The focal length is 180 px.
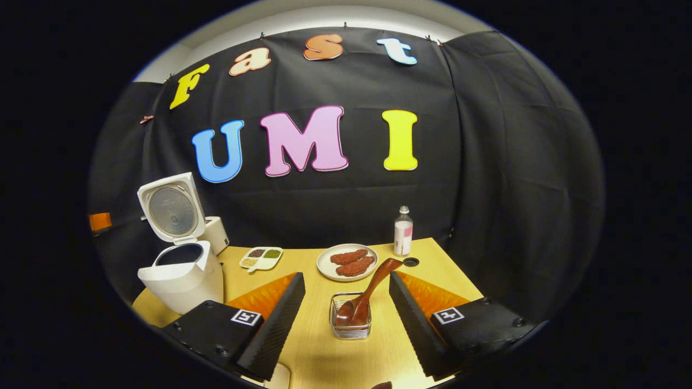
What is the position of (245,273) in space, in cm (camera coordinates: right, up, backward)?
(-35.5, -31.5, -48.4)

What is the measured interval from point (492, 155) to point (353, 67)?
0.801 m

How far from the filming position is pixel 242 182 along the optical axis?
0.704 meters

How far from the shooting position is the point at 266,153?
68.7 centimetres

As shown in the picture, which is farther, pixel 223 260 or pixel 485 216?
pixel 485 216

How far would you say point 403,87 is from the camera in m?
0.654

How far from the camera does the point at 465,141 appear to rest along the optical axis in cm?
70.4

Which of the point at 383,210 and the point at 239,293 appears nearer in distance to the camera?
the point at 239,293

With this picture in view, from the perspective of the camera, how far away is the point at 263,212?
2.447 feet

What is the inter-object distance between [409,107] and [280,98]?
0.582 meters

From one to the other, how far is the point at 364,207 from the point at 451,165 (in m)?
0.500

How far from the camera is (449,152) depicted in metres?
0.737

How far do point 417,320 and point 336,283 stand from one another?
0.452 m

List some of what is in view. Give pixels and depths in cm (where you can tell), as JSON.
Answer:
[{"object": "wooden table", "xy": [319, 358]}, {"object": "wooden spoon", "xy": [367, 295], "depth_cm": 26.6}, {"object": "small bottle", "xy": [403, 231], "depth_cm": 51.8}, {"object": "cooker", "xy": [181, 275]}, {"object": "wire chopstick holder", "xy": [350, 322]}]

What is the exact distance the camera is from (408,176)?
0.752 meters

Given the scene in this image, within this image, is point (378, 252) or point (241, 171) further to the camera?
point (241, 171)

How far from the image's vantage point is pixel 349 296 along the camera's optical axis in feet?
1.034

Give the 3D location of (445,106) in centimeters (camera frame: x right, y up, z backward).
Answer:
(50.5, 51.5, -68.3)
